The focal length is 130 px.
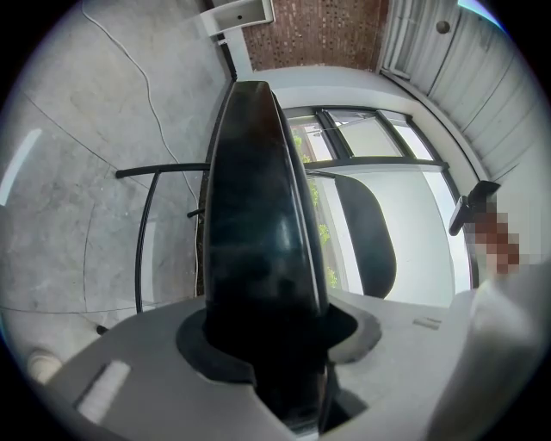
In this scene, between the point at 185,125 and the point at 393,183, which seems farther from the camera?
the point at 393,183

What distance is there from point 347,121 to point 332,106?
261mm

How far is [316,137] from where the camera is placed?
1.285 metres

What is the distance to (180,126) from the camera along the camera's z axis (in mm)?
472

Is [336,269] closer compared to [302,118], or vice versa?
[336,269]

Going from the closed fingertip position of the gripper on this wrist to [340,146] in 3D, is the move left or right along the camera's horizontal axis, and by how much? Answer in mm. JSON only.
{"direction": "right", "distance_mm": 577}

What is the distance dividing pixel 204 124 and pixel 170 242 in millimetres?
757

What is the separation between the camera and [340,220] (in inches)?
34.73

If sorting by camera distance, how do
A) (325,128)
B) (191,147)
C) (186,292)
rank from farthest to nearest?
(325,128)
(191,147)
(186,292)

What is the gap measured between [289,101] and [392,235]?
158.6cm

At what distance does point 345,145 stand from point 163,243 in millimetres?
1430

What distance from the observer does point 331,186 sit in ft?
3.203

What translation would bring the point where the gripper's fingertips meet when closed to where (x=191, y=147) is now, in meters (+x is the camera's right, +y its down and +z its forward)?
(-0.454, -0.446, 0.456)

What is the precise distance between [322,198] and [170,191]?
0.946m

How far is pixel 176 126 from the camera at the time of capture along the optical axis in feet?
1.477

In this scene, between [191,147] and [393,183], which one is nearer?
[191,147]

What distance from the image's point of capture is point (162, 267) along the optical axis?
36.9 centimetres

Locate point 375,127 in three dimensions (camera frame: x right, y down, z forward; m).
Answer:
(1.221, -1.153, 1.160)

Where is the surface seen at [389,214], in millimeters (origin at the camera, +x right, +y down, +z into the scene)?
(878, -54, 825)

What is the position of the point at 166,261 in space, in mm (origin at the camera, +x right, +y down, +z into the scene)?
(-408, 148, 393)

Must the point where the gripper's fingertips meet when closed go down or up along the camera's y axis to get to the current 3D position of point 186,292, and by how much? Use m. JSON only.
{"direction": "down", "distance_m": 0.249}

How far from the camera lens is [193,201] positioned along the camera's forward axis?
0.585 metres

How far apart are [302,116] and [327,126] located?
33.1 cm

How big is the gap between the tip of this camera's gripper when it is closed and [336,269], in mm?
838

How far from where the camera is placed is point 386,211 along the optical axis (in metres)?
0.838

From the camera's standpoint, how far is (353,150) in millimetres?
1112

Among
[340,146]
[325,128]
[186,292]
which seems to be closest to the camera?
[186,292]
